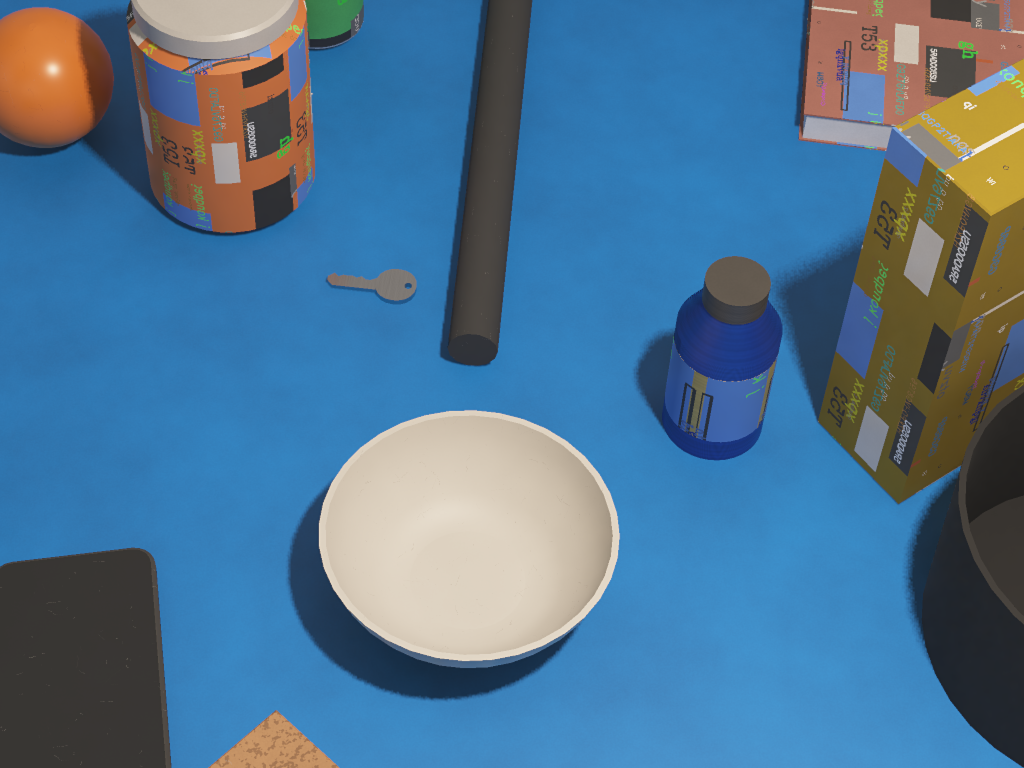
the key at x=382, y=285 distance from the bottle at x=722, y=362 (m) = 0.203
the bottle_width (m) = 0.048
